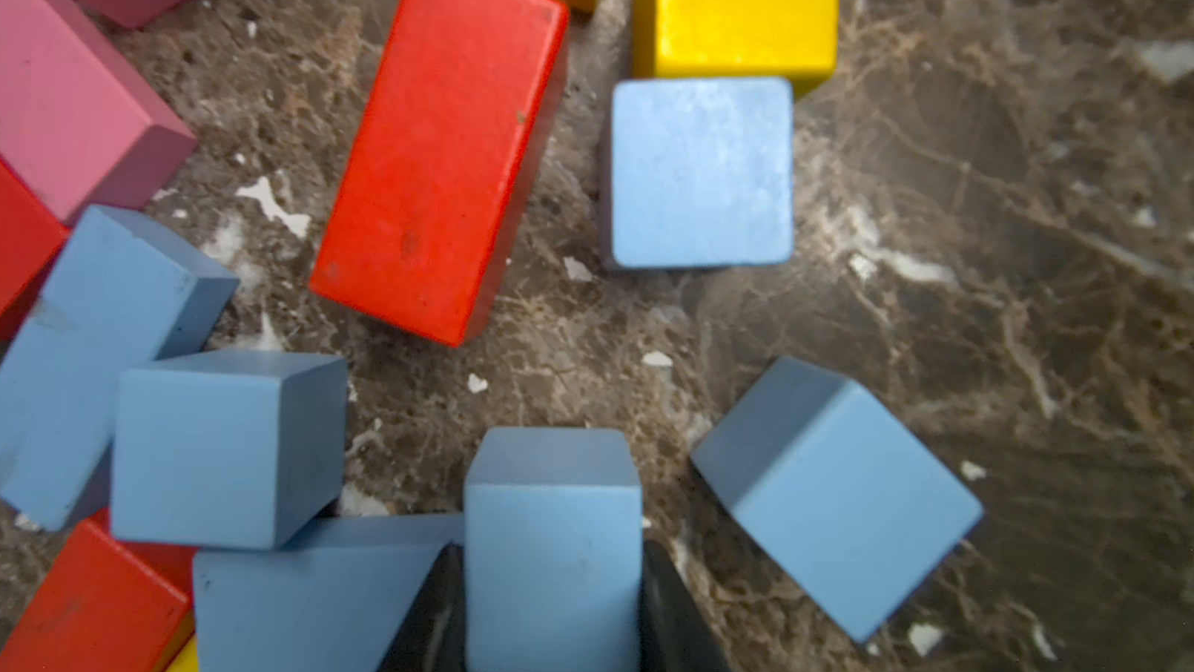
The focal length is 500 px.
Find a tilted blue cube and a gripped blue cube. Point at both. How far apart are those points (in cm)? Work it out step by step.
Tilted blue cube: at (836, 496), depth ≈ 8.3 cm
Gripped blue cube: at (551, 611), depth ≈ 8.1 cm
Difference across the image ≈ 5.0 cm
Depth difference = 8.3 − 8.1 = 0.2 cm
Distance = √(difference across the image² + depth difference²) = √(5.0² + 0.2²) = 5.0 cm
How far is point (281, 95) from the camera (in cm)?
11.7
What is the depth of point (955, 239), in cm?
11.0
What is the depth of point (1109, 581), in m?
0.109
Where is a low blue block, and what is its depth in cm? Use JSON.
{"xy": [317, 611], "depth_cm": 10.1}
